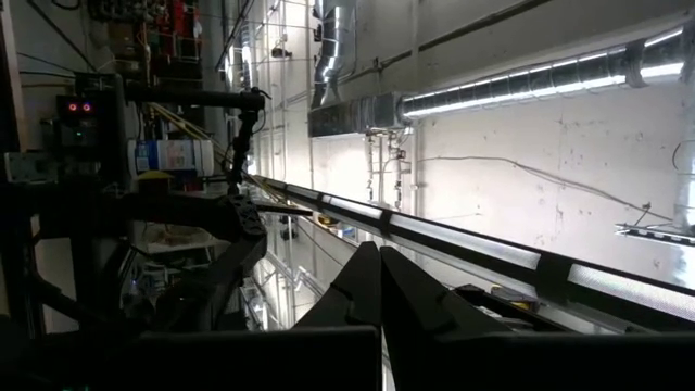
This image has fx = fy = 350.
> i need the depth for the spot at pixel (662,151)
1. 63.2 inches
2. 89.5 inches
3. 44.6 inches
1
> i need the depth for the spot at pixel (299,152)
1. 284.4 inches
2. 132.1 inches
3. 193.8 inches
3
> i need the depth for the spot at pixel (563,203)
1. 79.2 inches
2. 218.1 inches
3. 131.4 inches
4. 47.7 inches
1
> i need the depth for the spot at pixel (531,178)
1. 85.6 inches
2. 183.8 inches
1
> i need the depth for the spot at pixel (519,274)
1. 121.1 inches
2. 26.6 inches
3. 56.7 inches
3
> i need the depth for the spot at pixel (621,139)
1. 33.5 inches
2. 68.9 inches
2
